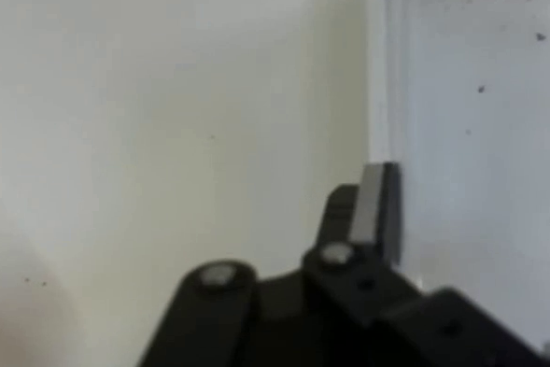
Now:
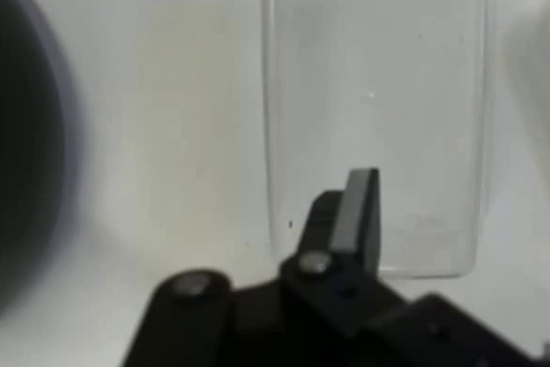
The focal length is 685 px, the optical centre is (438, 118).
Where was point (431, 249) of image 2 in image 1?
[142, 228]
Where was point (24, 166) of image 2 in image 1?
out of view
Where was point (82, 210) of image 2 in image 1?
out of view
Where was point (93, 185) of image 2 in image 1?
out of view
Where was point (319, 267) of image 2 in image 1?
on the gripper
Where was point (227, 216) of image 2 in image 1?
out of view
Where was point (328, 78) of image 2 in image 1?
out of view
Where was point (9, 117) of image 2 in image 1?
out of view
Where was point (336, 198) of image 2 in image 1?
on the gripper
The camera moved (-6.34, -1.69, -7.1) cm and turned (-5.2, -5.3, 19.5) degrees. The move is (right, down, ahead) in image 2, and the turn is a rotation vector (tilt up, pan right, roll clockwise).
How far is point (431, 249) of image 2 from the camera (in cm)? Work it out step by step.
Same point in image 1: (142, 228)
Lens distortion: small
With the camera's turn undone = (142, 228) rotated by (5.2, 5.3, -19.5) degrees = (258, 241)
Parallax in x = 258 - 431 = -173 px
Pixels from centre = 258 - 438 = -180 px
Depth = (focal length * move right - pixels from centre * move ahead) / parallax = (685 * (-6.34) - (-180) * (-7.1)) / (-173) = (-4342.9 - 1278) / (-173) = -5620.9 / (-173) = 32.5 cm
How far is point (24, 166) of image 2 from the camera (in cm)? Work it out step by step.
Same point in image 1: out of view, so can't triangulate
Estimated depth ~ 28.3 cm
